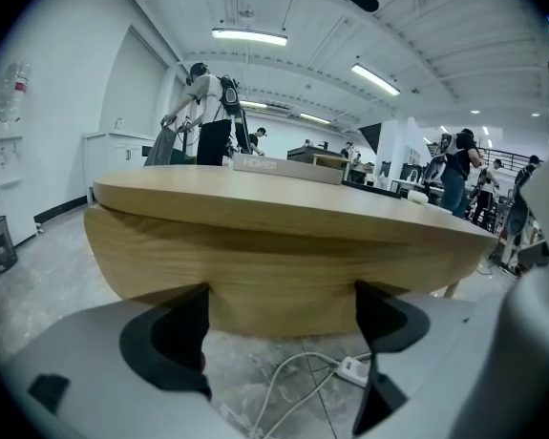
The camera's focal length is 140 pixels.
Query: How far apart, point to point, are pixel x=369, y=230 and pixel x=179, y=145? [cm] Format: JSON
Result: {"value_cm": 481}
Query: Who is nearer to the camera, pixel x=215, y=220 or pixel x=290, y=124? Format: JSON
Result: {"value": "pixel x=215, y=220"}
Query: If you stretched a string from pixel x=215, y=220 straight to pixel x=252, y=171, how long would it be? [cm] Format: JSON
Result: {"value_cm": 27}
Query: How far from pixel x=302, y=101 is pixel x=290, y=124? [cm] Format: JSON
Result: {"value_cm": 108}
